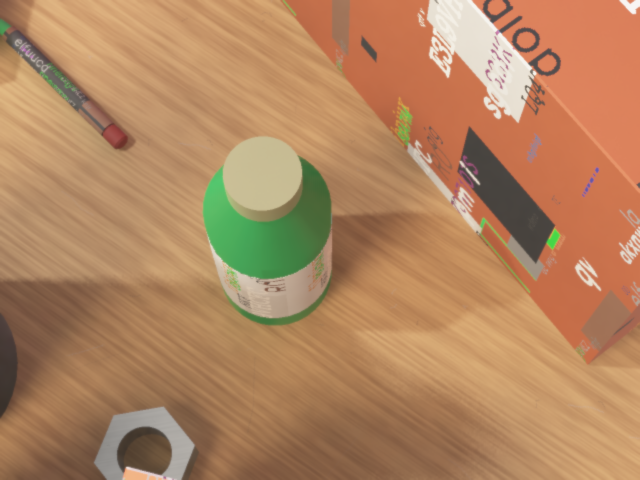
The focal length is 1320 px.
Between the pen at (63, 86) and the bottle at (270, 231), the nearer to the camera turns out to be the bottle.
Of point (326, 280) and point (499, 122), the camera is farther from point (326, 280).
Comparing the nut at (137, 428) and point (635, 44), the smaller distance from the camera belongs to point (635, 44).
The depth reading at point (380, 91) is 24.3 inches.
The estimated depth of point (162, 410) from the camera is 23.0 inches.
